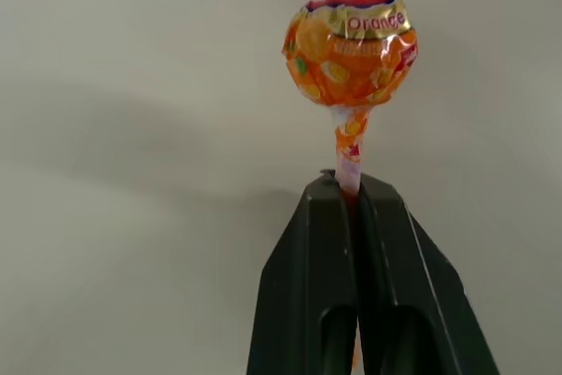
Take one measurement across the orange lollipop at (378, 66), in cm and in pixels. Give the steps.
Physical size ≈ 2.4 cm
Opposite edges: (311, 100), (417, 48)
Size in the image = √((417 - 311)² + (100 - 48)²) = 118 px
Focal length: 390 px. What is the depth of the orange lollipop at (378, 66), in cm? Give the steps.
Depth = focal length · physical size / size in the image = 390 · 2.4 / 118 = 7.9 cm
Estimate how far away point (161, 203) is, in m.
0.104
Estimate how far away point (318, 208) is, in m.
0.076
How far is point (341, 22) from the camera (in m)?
0.075
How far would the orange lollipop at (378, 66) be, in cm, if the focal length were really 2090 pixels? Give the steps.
Depth = focal length · physical size / size in the image = 2090 · 2.4 / 118 = 42.5 cm
